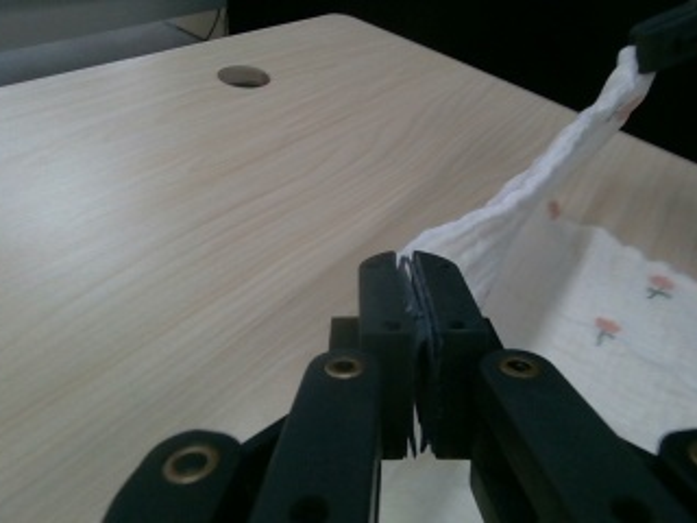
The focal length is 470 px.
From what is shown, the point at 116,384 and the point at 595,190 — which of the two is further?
the point at 595,190

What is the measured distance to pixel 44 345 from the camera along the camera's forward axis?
222 millimetres

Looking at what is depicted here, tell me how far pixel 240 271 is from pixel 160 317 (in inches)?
2.01

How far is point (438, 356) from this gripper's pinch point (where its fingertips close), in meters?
0.04

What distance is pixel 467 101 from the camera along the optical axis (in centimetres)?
49.2

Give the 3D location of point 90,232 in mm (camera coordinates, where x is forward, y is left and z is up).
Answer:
(278, 150, 17)

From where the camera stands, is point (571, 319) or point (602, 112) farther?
point (571, 319)

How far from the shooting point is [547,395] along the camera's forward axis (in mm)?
64

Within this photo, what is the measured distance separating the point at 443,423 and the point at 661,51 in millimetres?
280

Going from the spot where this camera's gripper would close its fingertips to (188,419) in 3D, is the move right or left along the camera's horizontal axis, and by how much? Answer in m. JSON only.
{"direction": "left", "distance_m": 0.082}

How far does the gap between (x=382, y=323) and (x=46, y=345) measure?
205 mm

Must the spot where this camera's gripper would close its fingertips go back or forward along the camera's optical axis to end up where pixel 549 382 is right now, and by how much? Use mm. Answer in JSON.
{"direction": "back", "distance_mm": 46}

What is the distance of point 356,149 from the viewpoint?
38.7 cm

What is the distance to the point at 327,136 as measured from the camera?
395 mm

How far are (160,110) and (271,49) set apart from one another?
17.5 centimetres

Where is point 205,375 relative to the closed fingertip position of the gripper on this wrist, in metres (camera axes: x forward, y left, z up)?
(0.110, 0.079, -0.046)

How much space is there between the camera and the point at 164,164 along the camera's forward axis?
0.33 m

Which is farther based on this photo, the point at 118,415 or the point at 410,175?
the point at 410,175

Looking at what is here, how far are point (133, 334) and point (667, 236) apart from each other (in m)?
0.38

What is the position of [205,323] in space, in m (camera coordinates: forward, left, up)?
(0.244, 0.073, -0.032)

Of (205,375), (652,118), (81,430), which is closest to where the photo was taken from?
(81,430)

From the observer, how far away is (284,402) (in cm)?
21.9

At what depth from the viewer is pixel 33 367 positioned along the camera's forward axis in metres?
0.21

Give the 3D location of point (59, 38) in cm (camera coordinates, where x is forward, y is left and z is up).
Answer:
(137.5, 83.3, 64.5)

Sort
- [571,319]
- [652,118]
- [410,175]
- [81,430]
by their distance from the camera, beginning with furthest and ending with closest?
[652,118] > [410,175] > [571,319] > [81,430]

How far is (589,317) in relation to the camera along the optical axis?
28.7 centimetres

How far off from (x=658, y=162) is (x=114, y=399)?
501mm
